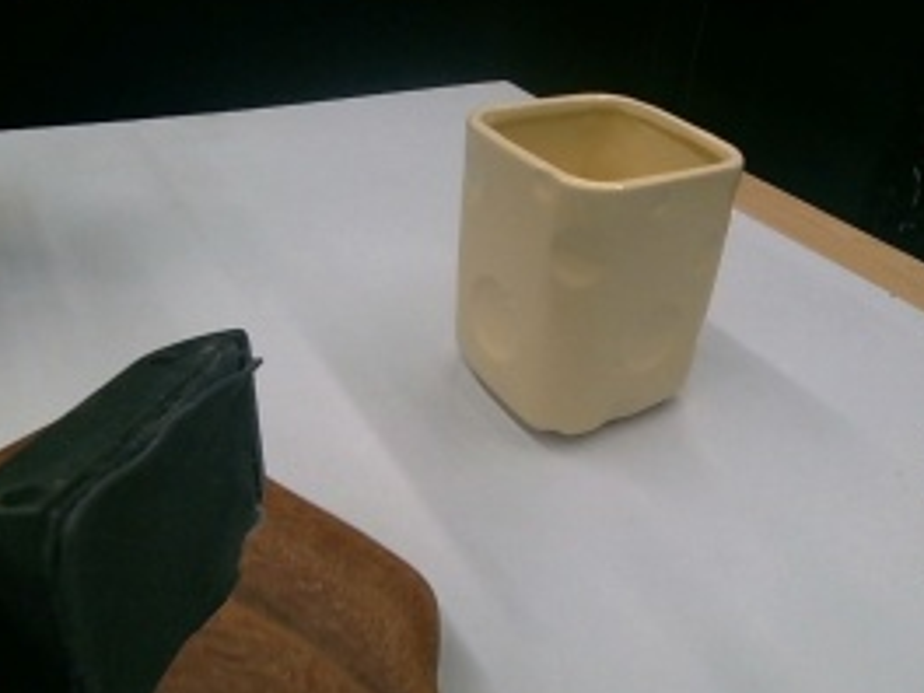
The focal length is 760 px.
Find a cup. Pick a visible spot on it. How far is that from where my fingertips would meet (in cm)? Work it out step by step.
Where the fingertips would meet: pixel (594, 355), depth ≈ 11.2 cm
Cup: pixel (589, 260), depth ≈ 24.8 cm
Ahead = object depth - fingertip depth = 24.8 - 11.2 = 13.6 cm
Right of the fingertips ≈ 0.9 cm
Down from the fingertips ≈ -2.3 cm
Total distance = sqrt(ahead^2 + right^2 + down^2) = sqrt(13.6^2 + 0.9^2 + (-2.3)^2) = 13.8 cm
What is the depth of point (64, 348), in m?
0.315
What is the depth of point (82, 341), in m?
0.320
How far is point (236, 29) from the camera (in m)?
0.688
